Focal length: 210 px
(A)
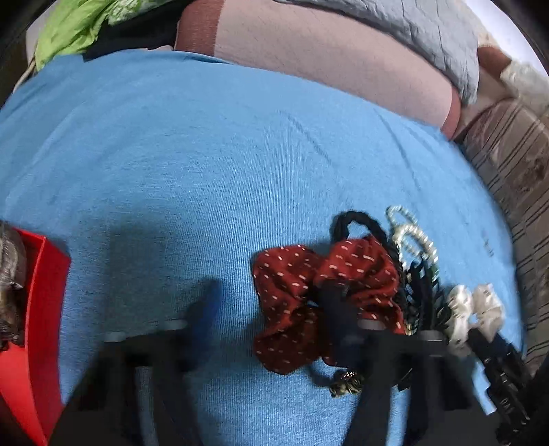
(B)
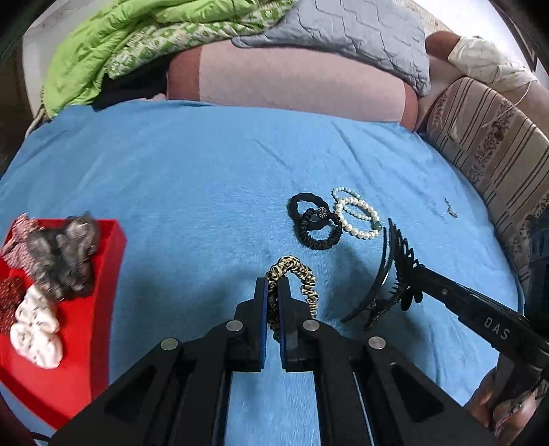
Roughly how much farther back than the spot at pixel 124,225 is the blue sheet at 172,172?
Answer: Around 65 mm.
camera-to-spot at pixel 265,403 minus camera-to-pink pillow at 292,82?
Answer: Around -315 mm.
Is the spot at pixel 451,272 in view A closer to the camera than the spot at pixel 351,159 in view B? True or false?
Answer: True.
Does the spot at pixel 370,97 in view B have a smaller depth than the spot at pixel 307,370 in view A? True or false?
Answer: False.
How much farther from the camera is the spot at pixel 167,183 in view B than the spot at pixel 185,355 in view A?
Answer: 193 mm.
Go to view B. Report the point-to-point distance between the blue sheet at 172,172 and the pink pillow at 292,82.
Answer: Around 391 mm.
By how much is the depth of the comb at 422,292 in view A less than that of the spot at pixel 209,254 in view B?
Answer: 87 mm.
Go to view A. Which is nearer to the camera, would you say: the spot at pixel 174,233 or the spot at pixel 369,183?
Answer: The spot at pixel 174,233.
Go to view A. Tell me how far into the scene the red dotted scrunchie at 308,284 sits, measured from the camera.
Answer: Around 110 mm.
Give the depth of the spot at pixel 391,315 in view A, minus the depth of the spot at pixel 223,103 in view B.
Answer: -371 mm.
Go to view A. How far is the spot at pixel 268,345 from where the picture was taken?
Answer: Around 97 mm.
